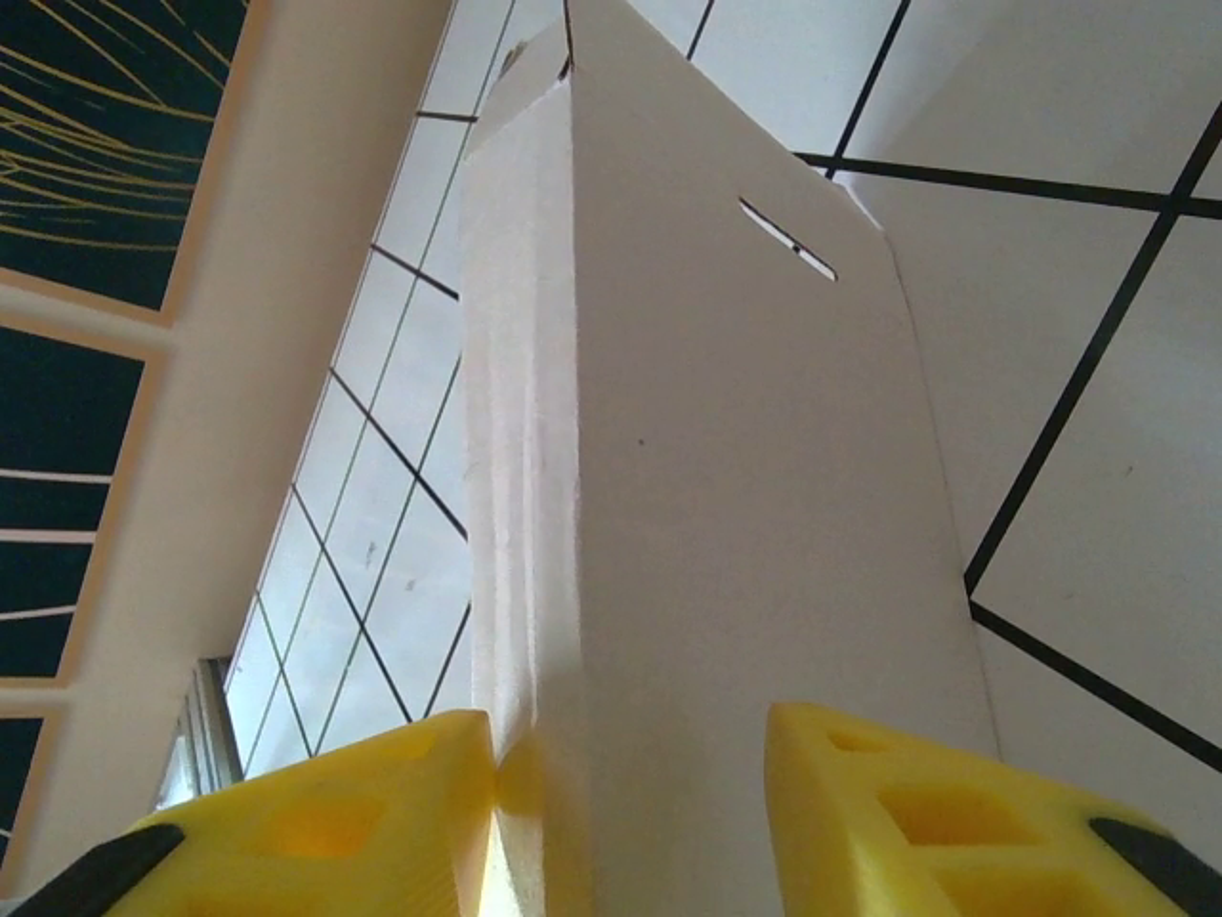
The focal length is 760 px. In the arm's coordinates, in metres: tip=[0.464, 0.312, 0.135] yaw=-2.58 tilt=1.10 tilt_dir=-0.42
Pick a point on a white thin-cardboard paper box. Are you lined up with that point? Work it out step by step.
White thin-cardboard paper box: pixel (715, 530)
Going straight down, the gripper lands at: (627, 744)
Error right in the image ≈ 0.000 m
Error up in the image ≈ 0.031 m
Image right, in the arm's axes = (cos(yaw), sin(yaw)) = (cos(-2.58), sin(-2.58)) = (-0.846, -0.533)
Image up, in the arm's axes = (-sin(yaw), cos(yaw)) = (0.533, -0.846)
Move = error right * image right + error up * image up = 0.000 * (-0.846, -0.533) + 0.031 * (0.533, -0.846) = (0.017, -0.026) m
Target = tip + move = (0.464, 0.312) + (0.017, -0.026) = (0.481, 0.286) m
Distance to move = sqrt(0.017^2 + (-0.026)^2) = 0.031 m
Lined up (within 0.02 m)? 0.031 >= 0.02, so no
